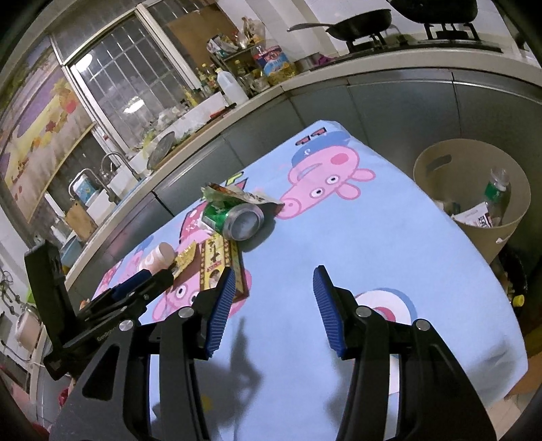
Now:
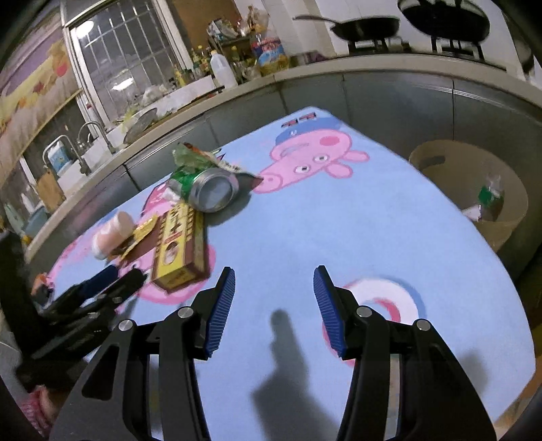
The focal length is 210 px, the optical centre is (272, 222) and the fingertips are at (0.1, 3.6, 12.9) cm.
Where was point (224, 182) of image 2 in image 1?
[251, 215]
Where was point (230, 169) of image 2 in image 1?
[254, 201]
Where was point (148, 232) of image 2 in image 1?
[190, 261]
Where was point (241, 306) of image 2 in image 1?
[269, 320]
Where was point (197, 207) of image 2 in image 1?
[230, 237]
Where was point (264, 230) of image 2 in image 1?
[288, 253]
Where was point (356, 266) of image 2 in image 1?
[363, 280]
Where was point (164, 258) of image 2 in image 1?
[208, 284]
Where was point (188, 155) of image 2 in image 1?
[215, 194]
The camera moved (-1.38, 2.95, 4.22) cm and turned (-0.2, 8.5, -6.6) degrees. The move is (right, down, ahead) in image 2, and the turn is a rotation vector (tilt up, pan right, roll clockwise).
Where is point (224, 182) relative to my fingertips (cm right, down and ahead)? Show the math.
In image 1: (251, 215)
Lens distortion: small
Corrected for the turn = (251, 215) rotated by (0.2, -8.5, 6.6) degrees = (220, 210)
Disparity in y = 210 − 182 = 28 px
Pixels from centre = 210 − 222 = -12 px
Depth = (focal length × move down − pixels from centre × move ahead) / disparity = (210 × 2.95 − (-12) × 4.22) / 28 = (619.5 − (-50.64)) / 28 = 670.14 / 28 = 23.9 cm
Right of the camera ≈ -5.7 cm
Down from the camera ≈ -4.8 cm
From the fingertips = (right, down, depth) − fingertips = (-5.7, -4.8, 23.9) − (0.1, 3.6, 12.9) = (-5.8, -8.4, 11.0) cm
Between the fingers? no
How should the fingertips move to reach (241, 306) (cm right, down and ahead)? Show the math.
In image 1: (269, 320)
Lens distortion: too large to triangulate
Estimated depth ≈ 16.1 cm
Right of the camera ≈ -2.6 cm
Down from the camera ≈ 6.8 cm
From the fingertips = (right, down, depth) − fingertips = (-2.6, 6.8, 16.1) − (0.1, 3.6, 12.9) = (-2.7, 3.2, 3.2) cm
Between the fingers? no
